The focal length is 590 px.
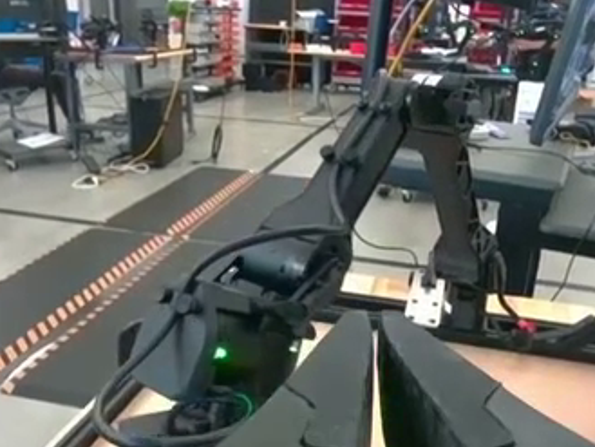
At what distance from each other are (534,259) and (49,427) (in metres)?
1.400

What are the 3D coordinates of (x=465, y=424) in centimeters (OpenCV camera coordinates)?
(1.9, 2.2, 6.3)

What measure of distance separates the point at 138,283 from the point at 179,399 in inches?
87.66

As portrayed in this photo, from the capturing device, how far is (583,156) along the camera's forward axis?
1619 mm

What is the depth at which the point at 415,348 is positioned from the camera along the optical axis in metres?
0.086

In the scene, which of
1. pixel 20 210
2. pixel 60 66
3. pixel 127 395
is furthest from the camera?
pixel 60 66

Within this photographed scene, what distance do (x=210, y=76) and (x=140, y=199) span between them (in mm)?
2141

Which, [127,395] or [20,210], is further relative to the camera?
[20,210]

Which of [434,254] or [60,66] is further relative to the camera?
[60,66]

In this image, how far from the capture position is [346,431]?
0.062 metres

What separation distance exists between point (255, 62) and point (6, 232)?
2961 millimetres

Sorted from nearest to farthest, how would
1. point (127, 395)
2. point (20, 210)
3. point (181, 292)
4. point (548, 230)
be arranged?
point (181, 292) < point (127, 395) < point (548, 230) < point (20, 210)

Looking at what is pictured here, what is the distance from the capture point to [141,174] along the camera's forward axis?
3878 millimetres

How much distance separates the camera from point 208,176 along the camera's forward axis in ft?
12.725

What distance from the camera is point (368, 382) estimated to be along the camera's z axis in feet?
0.246

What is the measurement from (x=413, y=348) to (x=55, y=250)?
9.607ft

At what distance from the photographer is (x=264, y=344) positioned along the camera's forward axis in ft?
1.314

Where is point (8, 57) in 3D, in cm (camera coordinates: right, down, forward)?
(-205.6, -118.3, 425.5)

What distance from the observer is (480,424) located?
0.063m

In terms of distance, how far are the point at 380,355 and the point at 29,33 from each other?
4.890 m

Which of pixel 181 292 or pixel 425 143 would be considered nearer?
pixel 181 292

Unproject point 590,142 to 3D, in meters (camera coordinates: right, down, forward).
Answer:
(0.783, -0.217, 1.529)

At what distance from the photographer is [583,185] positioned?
1379 mm
